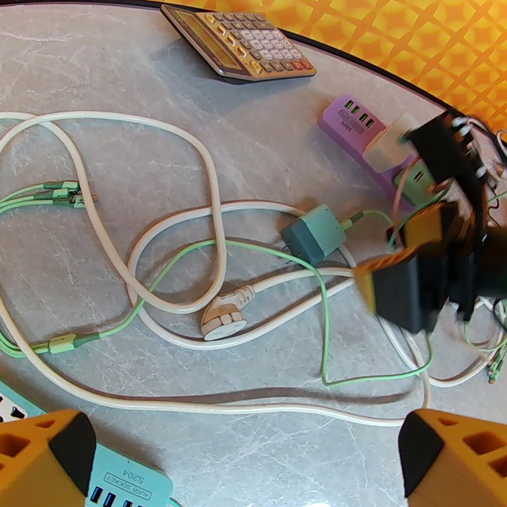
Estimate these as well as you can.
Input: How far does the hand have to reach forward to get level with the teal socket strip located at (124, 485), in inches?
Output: 1.8 inches
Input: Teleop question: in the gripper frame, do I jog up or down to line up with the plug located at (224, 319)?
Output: Down
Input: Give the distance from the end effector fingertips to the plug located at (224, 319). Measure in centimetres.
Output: 16.9 centimetres
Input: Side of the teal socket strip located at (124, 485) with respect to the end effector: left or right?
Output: Left
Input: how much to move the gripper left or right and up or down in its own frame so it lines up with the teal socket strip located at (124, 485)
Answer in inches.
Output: Left 2.8 inches and down 5.9 inches
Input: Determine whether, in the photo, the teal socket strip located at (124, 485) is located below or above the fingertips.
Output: Below
